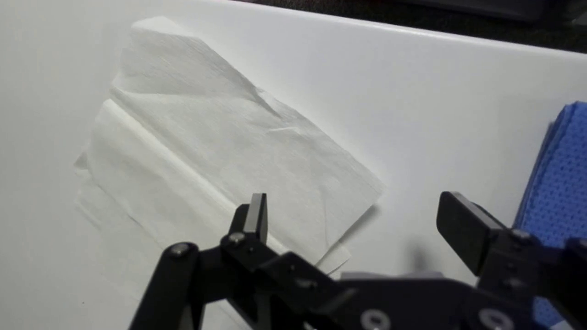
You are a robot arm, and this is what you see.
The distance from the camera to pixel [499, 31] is 907 millimeters.
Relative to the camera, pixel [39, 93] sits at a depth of 275 millimeters.
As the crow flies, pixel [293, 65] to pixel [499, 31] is 980 millimeters.
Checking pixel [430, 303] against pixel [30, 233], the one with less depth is pixel [430, 303].
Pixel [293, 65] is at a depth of 205 millimeters.
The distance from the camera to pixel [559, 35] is 867 millimeters.
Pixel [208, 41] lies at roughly 220 millimeters from the camera.
